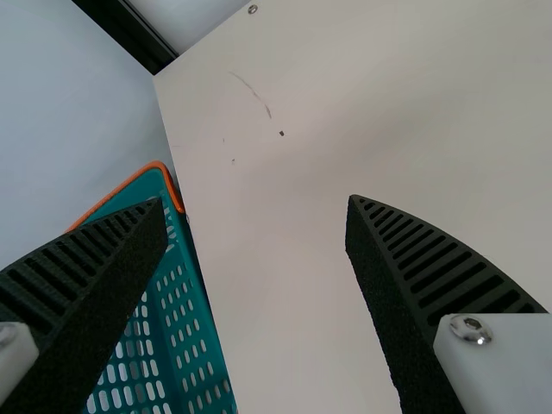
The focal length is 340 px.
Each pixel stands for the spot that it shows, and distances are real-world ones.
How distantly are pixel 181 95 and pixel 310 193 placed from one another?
0.24m

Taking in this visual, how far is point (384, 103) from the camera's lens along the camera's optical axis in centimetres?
29.9

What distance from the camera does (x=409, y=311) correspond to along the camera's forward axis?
79 mm

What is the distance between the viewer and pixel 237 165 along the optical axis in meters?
0.35

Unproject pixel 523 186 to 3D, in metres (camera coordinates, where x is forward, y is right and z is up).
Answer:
(0.229, 0.170, 0.010)

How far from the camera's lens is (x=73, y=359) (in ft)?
0.25

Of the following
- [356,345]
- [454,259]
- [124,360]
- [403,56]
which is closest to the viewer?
[454,259]

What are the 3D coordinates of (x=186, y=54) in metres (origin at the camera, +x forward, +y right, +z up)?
(0.461, -0.123, 0.203)

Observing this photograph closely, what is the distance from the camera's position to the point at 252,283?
29.3cm

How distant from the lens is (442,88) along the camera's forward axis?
280 millimetres

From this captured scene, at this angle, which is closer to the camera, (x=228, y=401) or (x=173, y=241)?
(x=228, y=401)

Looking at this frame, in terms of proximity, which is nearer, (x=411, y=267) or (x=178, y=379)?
(x=411, y=267)

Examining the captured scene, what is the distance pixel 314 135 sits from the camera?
0.32 meters

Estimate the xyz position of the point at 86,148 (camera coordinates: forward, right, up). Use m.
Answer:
(0.592, -0.336, 0.094)

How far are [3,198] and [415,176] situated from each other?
698 mm

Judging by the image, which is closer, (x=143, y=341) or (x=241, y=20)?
(x=143, y=341)

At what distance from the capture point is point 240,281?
0.982 feet

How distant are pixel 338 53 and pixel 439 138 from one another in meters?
0.14

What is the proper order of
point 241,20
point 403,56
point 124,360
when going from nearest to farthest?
point 403,56, point 124,360, point 241,20

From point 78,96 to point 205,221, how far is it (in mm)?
342

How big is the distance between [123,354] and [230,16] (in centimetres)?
43.9

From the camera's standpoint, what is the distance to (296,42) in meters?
0.37

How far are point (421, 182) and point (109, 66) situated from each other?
0.47 m
